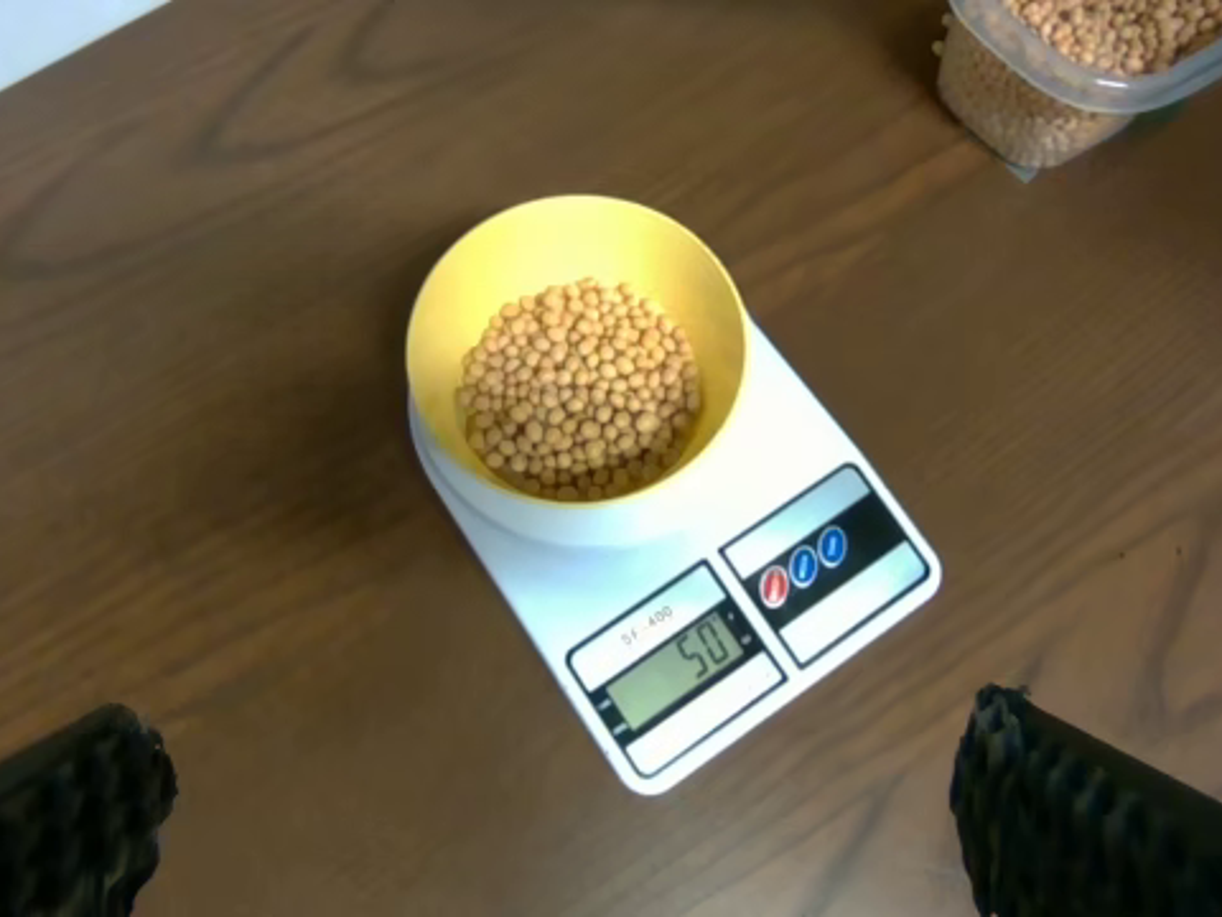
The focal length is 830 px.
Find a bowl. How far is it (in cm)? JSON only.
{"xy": [571, 238], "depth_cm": 32.2}
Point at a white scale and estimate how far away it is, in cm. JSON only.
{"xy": [691, 625], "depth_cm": 32.0}
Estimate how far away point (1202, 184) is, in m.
0.404
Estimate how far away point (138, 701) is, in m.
0.334
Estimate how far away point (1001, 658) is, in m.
0.332
